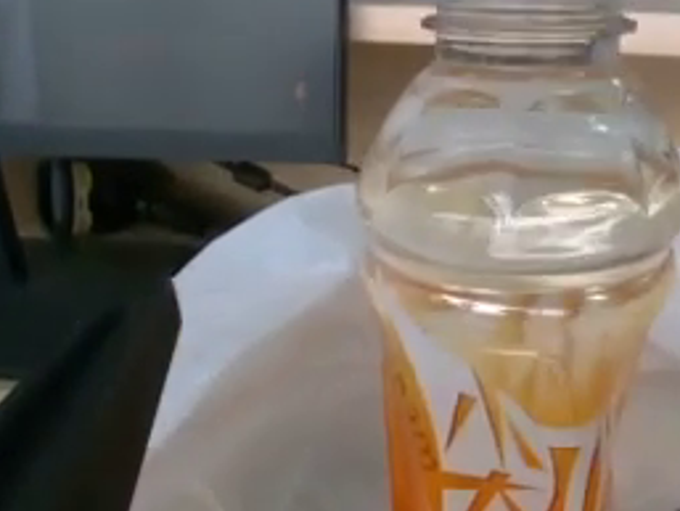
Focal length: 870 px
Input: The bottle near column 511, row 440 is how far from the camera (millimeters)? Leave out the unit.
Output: 153
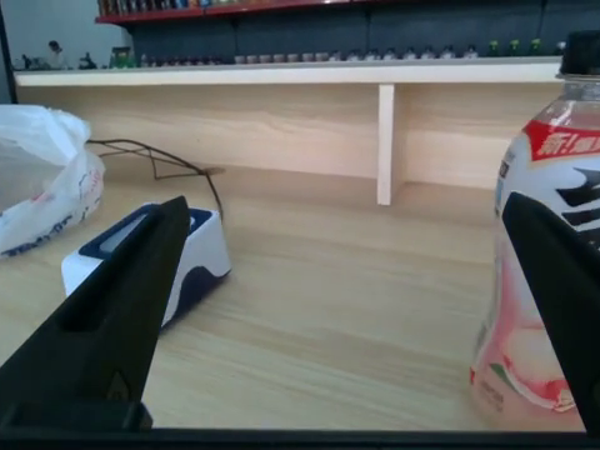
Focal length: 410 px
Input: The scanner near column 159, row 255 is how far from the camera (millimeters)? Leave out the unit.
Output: 102
